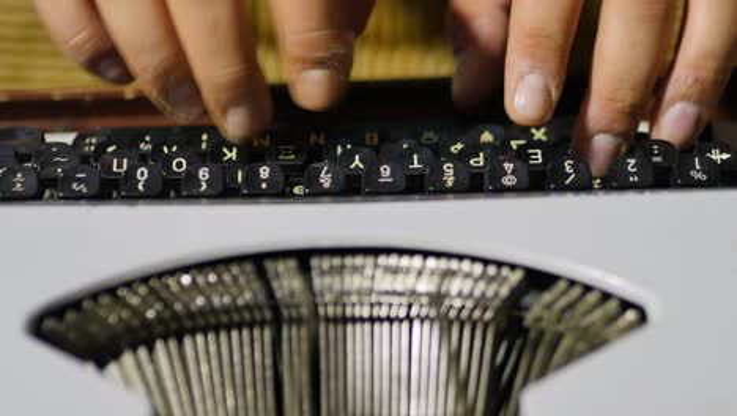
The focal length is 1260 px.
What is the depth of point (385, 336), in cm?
37.9
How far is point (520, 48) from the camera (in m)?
0.393
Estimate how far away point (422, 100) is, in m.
0.457
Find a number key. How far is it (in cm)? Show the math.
Pixel: (696, 172)
Endpoints: (676, 169), (718, 174)
Apparent span = √((718 - 676)² + (174 - 169)²) = 42 px
Actual span ≈ 1.3 cm
Depth = focal length · actual span / apparent span = 1260 · 1.3 / 42 = 39.0 cm
